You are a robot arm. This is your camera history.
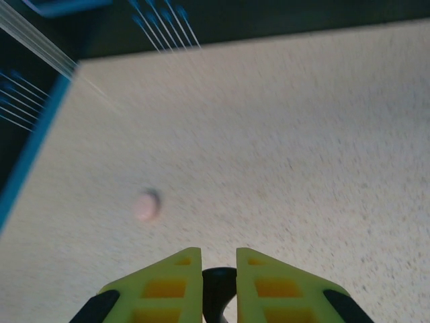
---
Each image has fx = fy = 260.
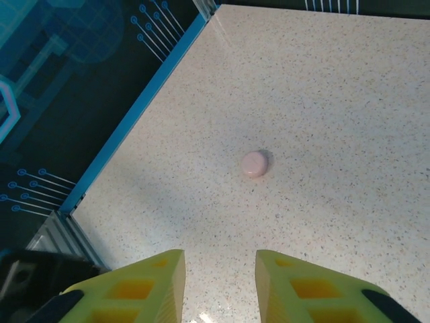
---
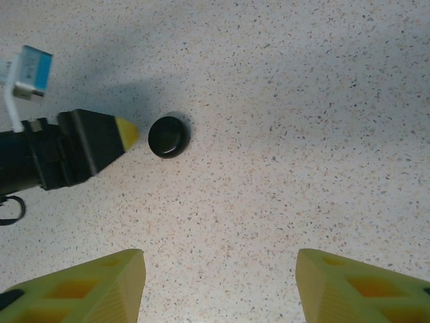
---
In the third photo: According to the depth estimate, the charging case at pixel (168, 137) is 295 millimetres from the camera.
